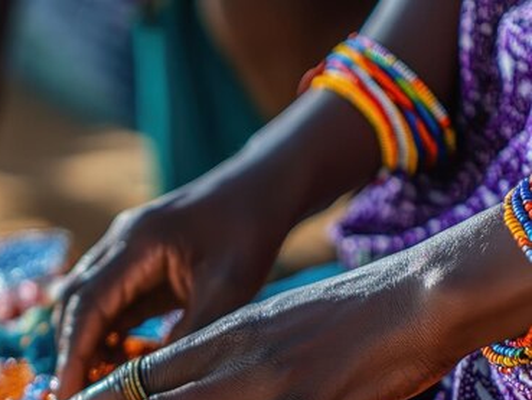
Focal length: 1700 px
Prompt: Estimate the distance that separates the colorful beaded bracelet at (388, 103) and the spot at (107, 342).
Response: 15.3 cm.

Prompt: Please give distance of the spot at (378, 305) from the spot at (449, 152).
Response: 16.5 cm.

Prompt: Where along the depth axis is the colorful beaded bracelet at (388, 103), counting from the camera?
Response: 70.5 cm.

Prompt: Report the depth value at the spot at (428, 331).
Response: 54.8 cm.

Prompt: Is the spot at (378, 305) nearer the camera than the spot at (449, 152), or is it the reverse?
Response: The spot at (378, 305).

Prompt: Depth to the spot at (107, 342), please.
Response: 69.5 cm.

